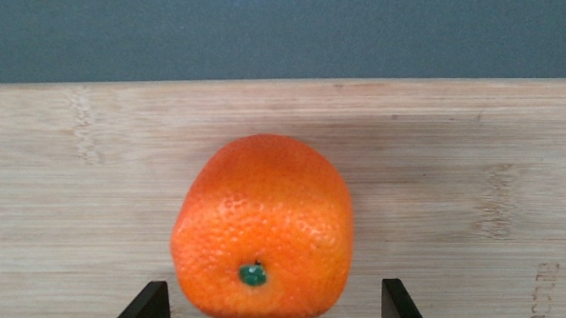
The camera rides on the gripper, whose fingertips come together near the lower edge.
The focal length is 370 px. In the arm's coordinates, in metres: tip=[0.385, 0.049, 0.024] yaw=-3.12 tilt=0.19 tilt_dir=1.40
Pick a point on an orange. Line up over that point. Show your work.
Orange: pixel (265, 232)
Spot straight below the gripper: (280, 281)
Offset right in the picture ≈ 0.001 m
Offset up in the picture ≈ 0.054 m
Picture right, in the arm's axes = (cos(yaw), sin(yaw)) = (cos(-3.12), sin(-3.12)) = (-1.000, -0.022)
Picture up, in the arm's axes = (-sin(yaw), cos(yaw)) = (0.022, -1.000)
Move = offset right × picture right + offset up × picture up = 0.001 × (-1.000, -0.022) + 0.054 × (0.022, -1.000) = (0.000, -0.054) m
Goal = tip + move = (0.385, 0.049) + (0.000, -0.054) = (0.385, -0.005) m
Distance to move = √(0.000² + (-0.054)²) = 0.054 m
Lined up before moving (within 0.02 m)? 0.054 ≥ 0.02, so no
